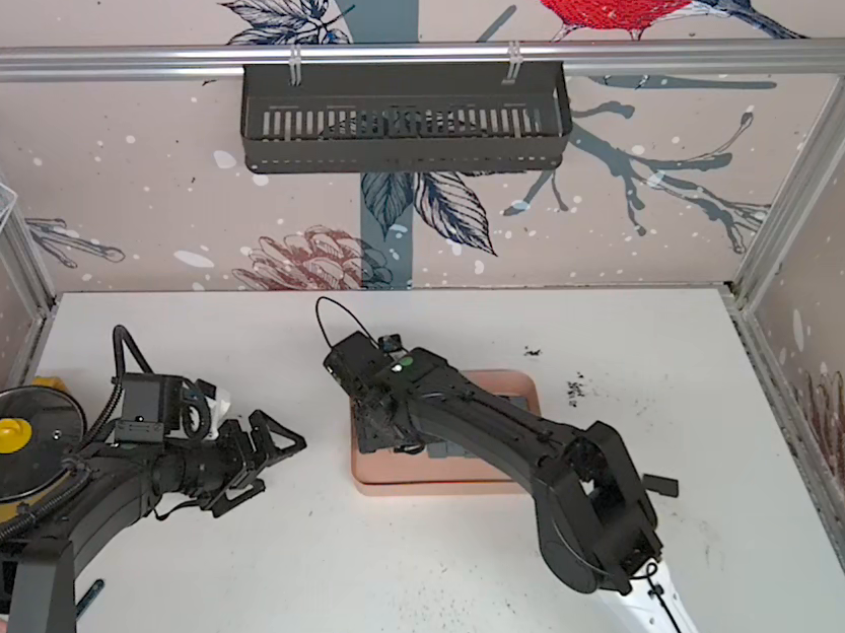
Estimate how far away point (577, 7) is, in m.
0.927
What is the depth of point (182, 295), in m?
1.249
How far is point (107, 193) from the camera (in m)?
1.101
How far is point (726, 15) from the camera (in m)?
0.929
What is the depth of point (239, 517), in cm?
89.3
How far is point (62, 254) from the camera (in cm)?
121.7
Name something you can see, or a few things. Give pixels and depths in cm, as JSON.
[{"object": "black eraser", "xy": [657, 484], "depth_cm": 100.2}, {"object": "pink plastic storage tray", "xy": [404, 472], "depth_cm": 100.2}, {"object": "yellow electric cooking pot", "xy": [5, 447], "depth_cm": 88.5}, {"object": "black hanging wire basket", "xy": [325, 124], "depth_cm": 107.6}]
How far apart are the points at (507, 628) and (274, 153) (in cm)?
64.8
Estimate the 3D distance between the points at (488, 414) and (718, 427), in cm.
54.0
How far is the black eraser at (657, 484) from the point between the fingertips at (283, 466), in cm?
51.0
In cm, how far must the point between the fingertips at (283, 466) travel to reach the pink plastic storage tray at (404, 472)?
18.4
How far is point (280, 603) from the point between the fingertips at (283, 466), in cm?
16.5
